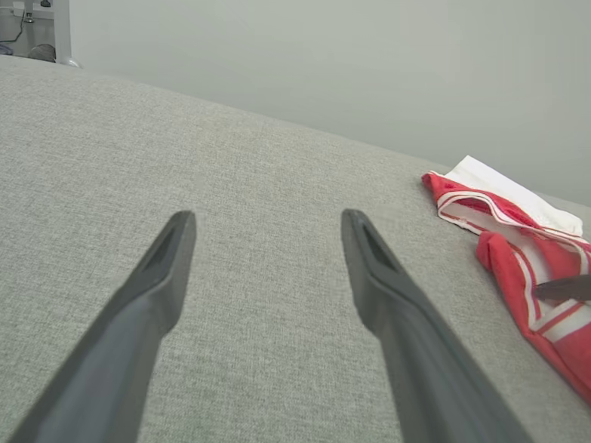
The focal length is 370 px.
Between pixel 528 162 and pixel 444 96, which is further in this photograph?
pixel 528 162

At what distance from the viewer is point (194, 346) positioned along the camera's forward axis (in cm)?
18.3

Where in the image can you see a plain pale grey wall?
(375, 29)

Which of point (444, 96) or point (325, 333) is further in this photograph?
point (444, 96)

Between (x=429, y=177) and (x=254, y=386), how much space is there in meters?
0.276

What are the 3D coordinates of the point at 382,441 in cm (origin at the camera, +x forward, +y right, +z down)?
(18.3, 4.0, 10.3)

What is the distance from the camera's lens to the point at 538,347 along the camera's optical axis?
257 mm

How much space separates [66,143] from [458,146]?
629 mm

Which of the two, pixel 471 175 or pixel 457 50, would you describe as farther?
pixel 457 50

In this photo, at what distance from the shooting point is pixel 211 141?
1.051ft

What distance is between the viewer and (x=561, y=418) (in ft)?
0.743

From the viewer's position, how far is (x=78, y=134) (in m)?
0.270

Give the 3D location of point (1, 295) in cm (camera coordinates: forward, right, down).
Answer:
(16.6, -14.4, 3.7)

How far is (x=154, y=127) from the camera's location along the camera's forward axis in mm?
311

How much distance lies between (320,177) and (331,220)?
0.192 ft

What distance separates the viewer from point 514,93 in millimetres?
613

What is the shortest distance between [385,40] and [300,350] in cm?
52.4

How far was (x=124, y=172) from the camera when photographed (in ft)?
0.831
